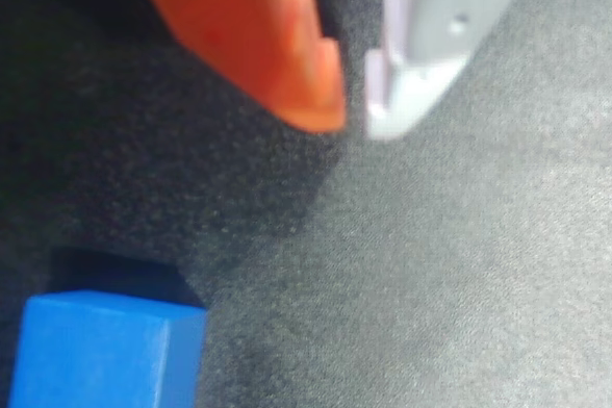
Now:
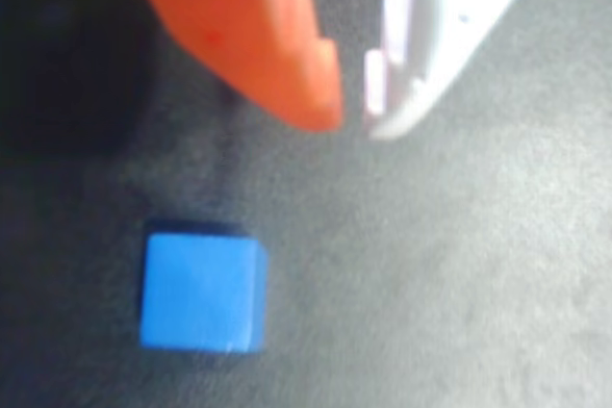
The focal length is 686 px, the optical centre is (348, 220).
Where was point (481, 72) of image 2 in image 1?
[526, 79]
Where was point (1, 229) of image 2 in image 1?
out of view
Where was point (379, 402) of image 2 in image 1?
out of view
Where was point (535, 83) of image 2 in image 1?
[601, 103]
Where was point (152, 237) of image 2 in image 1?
[32, 300]
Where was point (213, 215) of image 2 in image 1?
[141, 251]
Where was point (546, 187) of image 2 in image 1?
[598, 256]
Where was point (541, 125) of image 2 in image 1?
[602, 164]
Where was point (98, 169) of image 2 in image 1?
[2, 173]
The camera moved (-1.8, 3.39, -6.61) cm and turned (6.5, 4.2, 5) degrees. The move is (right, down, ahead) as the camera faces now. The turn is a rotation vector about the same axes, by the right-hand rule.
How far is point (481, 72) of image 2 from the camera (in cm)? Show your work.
In image 1: (526, 79)
Lens distortion: small
Corrected for the turn = (526, 79) rotated by (-6.5, -4.2, -5) degrees = (462, 148)
Disparity in y = 148 - 72 = 76 px
Pixels from centre = 148 - 220 = -72 px
Depth = (focal length * move down - pixels from centre * move ahead) / disparity = (686 * 3.39 - (-72) * (-6.61)) / 76 = (2325.54 - 475.92) / 76 = 1849.62 / 76 = 24.3 cm
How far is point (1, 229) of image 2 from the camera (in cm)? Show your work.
In image 1: out of view, so can't triangulate
Estimated depth ≈ 23.2 cm
